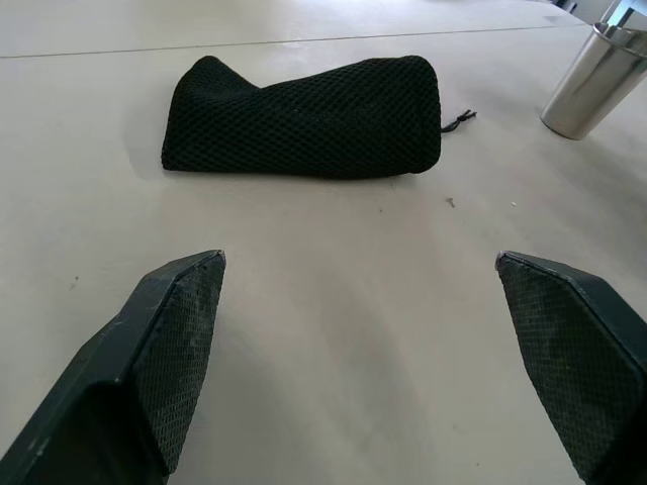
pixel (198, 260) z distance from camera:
8.6 cm
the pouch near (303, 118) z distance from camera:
20.4 cm
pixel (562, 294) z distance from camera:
7.4 cm
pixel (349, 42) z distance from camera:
33.6 cm
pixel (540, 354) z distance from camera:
8.1 cm
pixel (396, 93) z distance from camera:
21.2 cm
